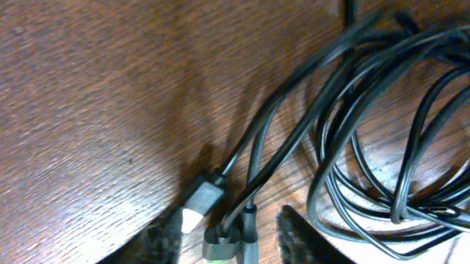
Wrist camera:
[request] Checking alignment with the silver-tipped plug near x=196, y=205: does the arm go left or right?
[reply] Left!
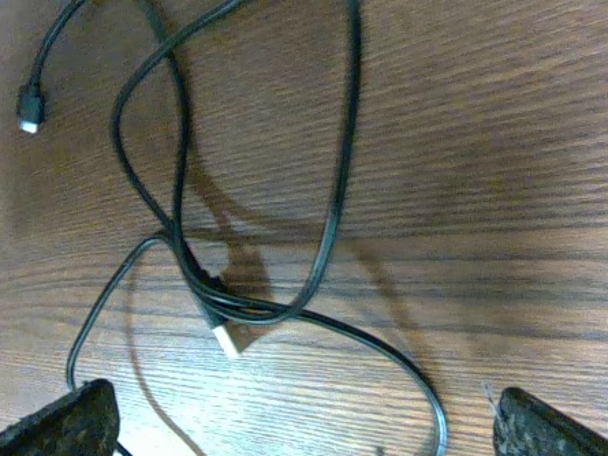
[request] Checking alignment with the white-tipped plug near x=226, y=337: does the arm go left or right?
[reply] Left!
